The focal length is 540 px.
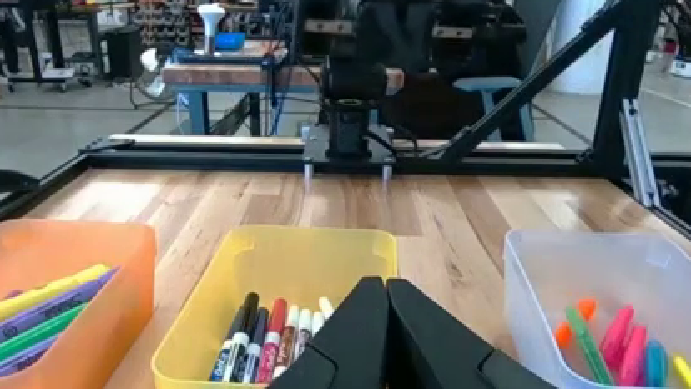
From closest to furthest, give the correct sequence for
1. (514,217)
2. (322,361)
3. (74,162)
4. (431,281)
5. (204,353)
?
(322,361) < (204,353) < (431,281) < (514,217) < (74,162)

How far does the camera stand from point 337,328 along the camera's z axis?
79 mm

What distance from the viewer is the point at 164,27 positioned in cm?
388.3

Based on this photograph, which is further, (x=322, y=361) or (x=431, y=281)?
(x=431, y=281)

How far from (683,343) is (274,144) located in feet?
1.99

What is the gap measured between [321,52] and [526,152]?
16.00 inches

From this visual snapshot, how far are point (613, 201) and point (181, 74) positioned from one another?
1.30m

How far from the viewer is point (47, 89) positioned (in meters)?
4.77

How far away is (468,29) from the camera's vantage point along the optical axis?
55.4 cm

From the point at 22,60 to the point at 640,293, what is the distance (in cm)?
500.3

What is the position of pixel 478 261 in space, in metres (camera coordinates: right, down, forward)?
(0.126, 0.064, 0.514)

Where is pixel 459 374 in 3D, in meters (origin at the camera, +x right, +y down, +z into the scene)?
(0.014, 0.022, 0.067)

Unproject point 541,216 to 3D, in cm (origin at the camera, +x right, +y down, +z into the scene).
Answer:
(22.6, 2.6, 62.3)

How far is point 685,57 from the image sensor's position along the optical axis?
4.30 meters

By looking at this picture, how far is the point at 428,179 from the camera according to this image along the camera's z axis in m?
0.73

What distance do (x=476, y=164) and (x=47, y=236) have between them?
0.54 m

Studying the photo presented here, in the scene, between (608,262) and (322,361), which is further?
(608,262)

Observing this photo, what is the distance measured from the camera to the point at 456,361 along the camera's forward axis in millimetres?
70

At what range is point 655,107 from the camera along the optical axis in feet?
11.53

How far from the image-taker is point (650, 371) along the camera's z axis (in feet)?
1.15

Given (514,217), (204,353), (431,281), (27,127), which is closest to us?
(204,353)

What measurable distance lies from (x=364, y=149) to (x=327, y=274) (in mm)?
357

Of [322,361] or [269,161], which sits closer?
[322,361]
